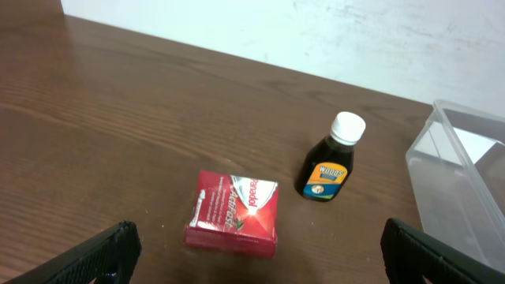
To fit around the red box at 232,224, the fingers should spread 7.5cm.
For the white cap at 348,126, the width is 2.9cm.
